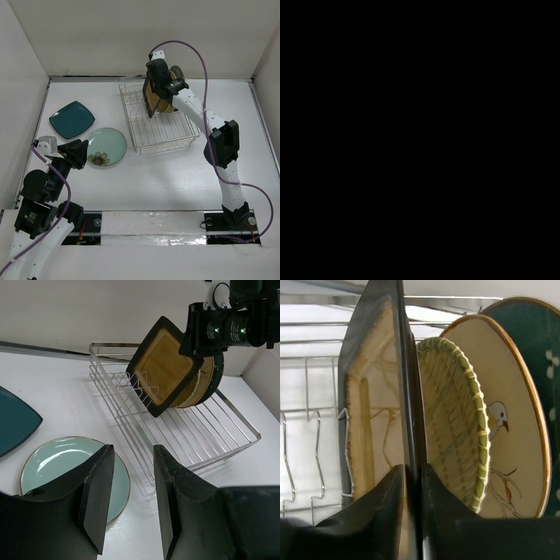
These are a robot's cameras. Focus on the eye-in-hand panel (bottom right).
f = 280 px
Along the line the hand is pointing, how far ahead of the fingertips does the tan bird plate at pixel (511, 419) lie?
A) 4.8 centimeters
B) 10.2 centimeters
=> A
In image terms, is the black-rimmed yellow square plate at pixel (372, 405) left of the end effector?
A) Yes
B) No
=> A
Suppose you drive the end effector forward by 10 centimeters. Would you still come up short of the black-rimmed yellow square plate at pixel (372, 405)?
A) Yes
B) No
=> B
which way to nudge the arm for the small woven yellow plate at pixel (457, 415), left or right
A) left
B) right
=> B
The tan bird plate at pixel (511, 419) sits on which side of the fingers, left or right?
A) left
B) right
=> B
